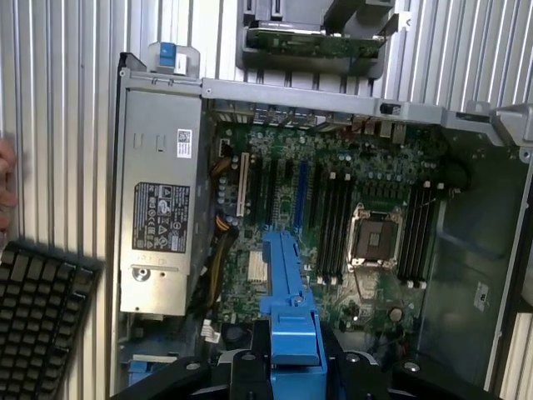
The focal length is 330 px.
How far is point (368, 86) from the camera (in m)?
0.46
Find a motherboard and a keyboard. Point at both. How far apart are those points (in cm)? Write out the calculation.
Motherboard: at (333, 208), depth ≈ 47.1 cm
Keyboard: at (37, 317), depth ≈ 45.3 cm
Offset across the image ≈ 44.2 cm
Depth offset = 47.1 − 45.3 = 1.8 cm
Distance = √(offset across the image² + depth offset²) = √(44.2² + 1.8²) = 44.2 cm
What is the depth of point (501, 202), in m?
0.37
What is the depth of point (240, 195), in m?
0.45
